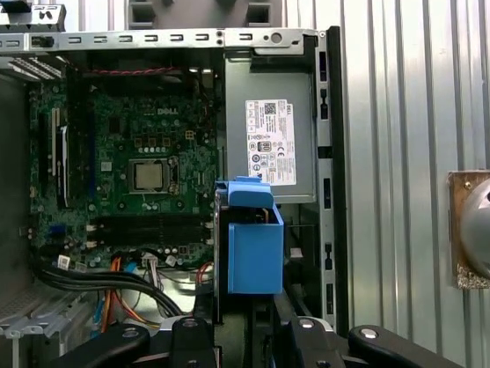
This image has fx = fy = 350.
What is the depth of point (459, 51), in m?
0.476
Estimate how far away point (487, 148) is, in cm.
47.2
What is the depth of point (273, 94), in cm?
31.5
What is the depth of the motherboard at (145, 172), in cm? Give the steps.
True span ≈ 24.1 cm
Opposite edges: (31, 172), (216, 172)
Apparent span = 216 − 31 = 185 px
Distance from the camera = focal length × true span ÷ apparent span = 350 × 24.1 ÷ 185 = 45.6 cm
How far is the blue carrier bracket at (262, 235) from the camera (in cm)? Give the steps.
True span ≈ 2.0 cm
Opposite edges: (228, 236), (284, 235)
Apparent span = √((284 − 228)² + (236 − 235)²) = 56 px
Distance from the camera = focal length × true span ÷ apparent span = 350 × 2.0 ÷ 56 = 12.5 cm
